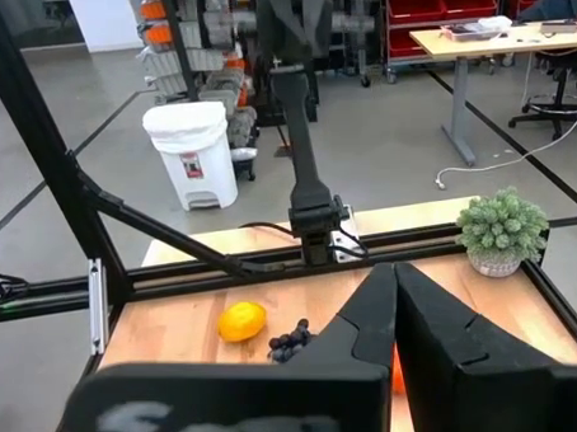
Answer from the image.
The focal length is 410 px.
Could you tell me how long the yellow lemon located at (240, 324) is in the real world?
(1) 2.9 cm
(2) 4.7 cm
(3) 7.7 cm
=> 3
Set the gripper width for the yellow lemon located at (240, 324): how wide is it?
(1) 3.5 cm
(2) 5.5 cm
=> 2
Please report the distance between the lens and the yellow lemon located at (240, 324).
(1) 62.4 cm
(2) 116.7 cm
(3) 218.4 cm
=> 1
